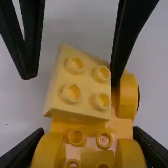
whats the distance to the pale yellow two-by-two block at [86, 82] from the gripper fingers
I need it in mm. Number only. 42
